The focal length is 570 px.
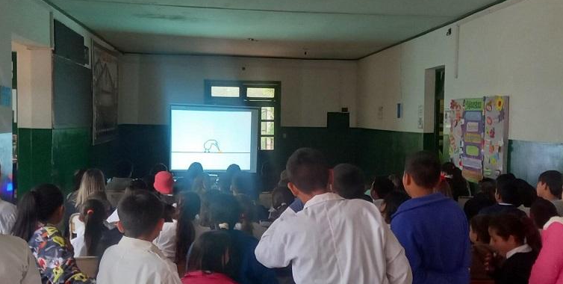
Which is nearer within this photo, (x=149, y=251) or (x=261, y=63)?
(x=149, y=251)

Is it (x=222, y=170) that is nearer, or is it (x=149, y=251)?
(x=149, y=251)

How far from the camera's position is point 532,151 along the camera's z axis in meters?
4.85

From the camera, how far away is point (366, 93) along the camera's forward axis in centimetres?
1033

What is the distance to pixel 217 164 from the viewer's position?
26.6 feet

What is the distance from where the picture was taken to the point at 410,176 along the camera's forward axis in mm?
2153

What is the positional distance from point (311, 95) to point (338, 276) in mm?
9261

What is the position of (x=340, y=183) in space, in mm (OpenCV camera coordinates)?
(277, 193, 2660)

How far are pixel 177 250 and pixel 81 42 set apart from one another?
18.3 feet

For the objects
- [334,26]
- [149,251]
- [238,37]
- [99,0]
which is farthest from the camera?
[238,37]

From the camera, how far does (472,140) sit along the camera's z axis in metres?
5.91

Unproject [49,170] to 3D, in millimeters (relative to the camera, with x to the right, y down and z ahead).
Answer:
(-2411, 293, 6109)

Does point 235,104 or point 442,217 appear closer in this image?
point 442,217

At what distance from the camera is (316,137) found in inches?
430

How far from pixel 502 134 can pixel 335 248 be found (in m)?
4.04

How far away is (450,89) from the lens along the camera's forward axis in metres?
6.58

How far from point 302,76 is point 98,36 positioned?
3886mm

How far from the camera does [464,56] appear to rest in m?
6.22

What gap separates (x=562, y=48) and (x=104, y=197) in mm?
3620

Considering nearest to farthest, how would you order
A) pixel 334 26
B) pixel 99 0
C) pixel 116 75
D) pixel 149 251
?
pixel 149 251 → pixel 99 0 → pixel 334 26 → pixel 116 75

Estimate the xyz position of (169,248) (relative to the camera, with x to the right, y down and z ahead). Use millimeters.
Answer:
(-585, 556, 3025)

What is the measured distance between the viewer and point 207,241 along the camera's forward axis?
2037 mm

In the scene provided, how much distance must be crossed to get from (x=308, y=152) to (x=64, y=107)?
5.32 metres
